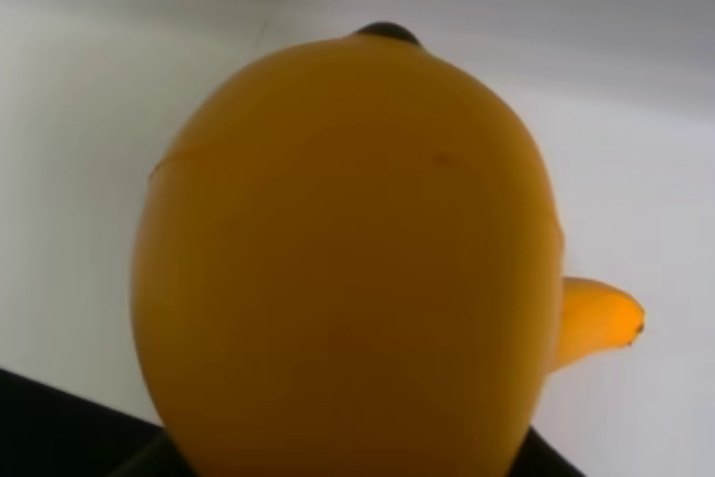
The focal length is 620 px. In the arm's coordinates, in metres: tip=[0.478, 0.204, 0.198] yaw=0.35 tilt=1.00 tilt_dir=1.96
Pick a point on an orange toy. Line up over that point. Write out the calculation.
Orange toy: at (347, 295)
Where the gripper would land: (315, 410)
Error right in the image ~ 0.007 m
Error up in the image ~ 0.006 m
Image right, in the arm's axes = (cos(yaw), sin(yaw)) = (cos(0.35), sin(0.35)) = (0.939, 0.343)
Image up, in the arm's axes = (-sin(yaw), cos(yaw)) = (-0.343, 0.939)
Move = error right * image right + error up * image up = 0.007 * (0.939, 0.343) + 0.006 * (-0.343, 0.939) = (0.005, 0.008) m
New position = tip + move = (0.478, 0.204) + (0.005, 0.008) = (0.483, 0.212) m
Distance to move = sqrt(0.005**2 + 0.008**2) = 0.009 m
Already lined up (within 0.02 m)? 0.009 < 0.02, so yes
